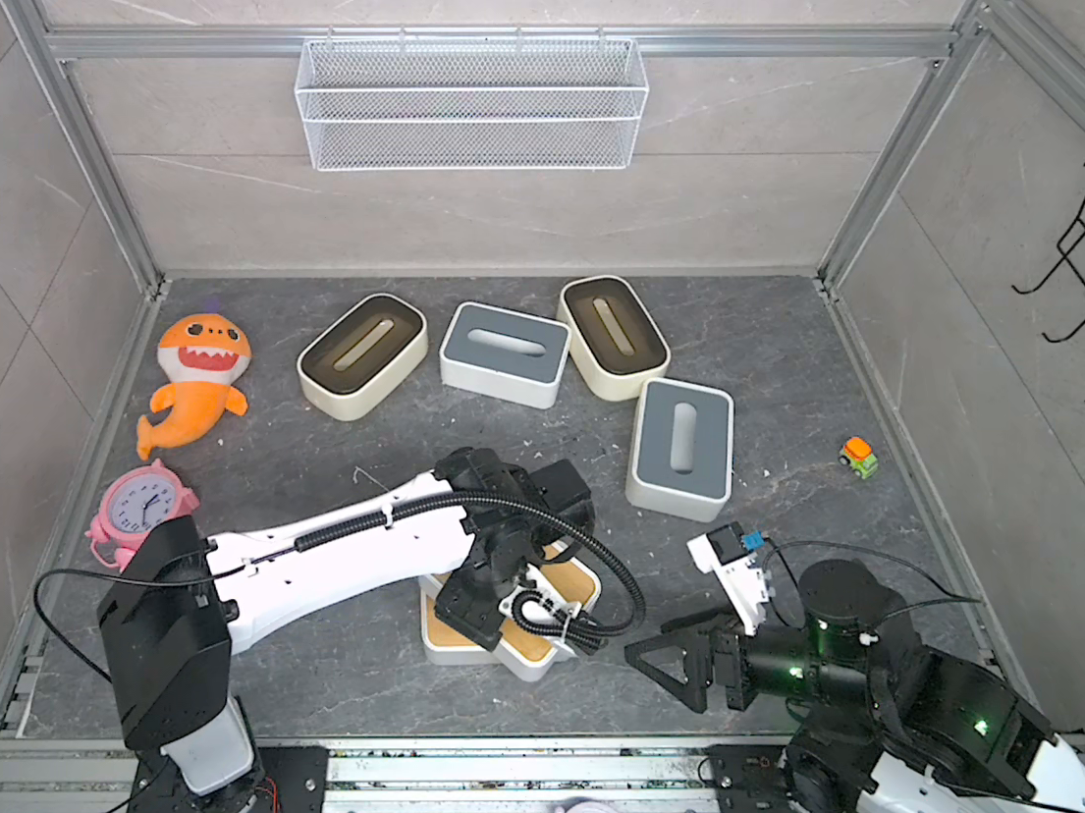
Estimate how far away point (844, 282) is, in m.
1.265
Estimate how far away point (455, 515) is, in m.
0.517
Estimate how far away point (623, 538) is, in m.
0.934
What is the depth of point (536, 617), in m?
0.645
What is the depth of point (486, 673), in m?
0.825
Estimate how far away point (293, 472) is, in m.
0.995
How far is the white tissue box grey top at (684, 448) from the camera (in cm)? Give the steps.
Actual size ≈ 13.4 cm
Endpoints: (633, 440), (735, 455)
Size in pixels = √((735 − 633)² + (455 − 440)²) = 103 px
Focal length ≈ 720 px
Depth = focal length × actual size ÷ size in pixels = 720 × 13.4 ÷ 103 = 93.7 cm
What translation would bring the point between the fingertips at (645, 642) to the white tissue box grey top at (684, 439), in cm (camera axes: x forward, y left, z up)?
31.0, -13.5, 15.1
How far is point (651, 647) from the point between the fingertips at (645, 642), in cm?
6.1
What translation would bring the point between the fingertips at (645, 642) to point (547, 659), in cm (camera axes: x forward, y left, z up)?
3.6, 9.0, -3.2
